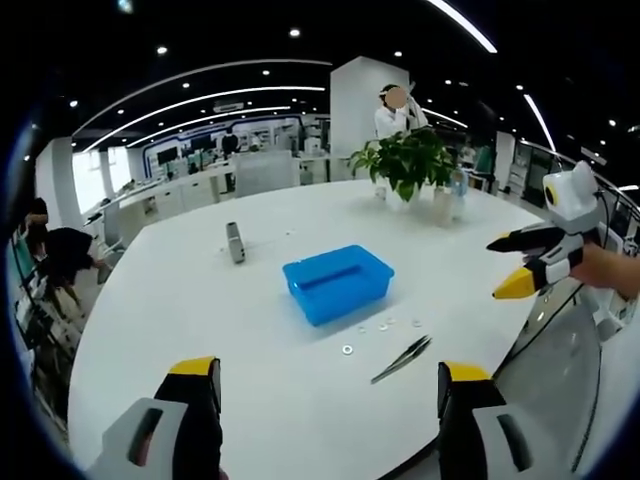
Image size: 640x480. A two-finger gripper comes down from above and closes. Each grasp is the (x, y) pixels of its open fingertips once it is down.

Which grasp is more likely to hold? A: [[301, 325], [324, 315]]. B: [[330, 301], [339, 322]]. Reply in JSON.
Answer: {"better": "B", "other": "finger_hits_object"}

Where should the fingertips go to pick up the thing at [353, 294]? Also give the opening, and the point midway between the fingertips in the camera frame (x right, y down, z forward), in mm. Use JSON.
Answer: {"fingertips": [[291, 310], [313, 301]], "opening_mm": 41, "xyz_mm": [-46, 75, 334]}

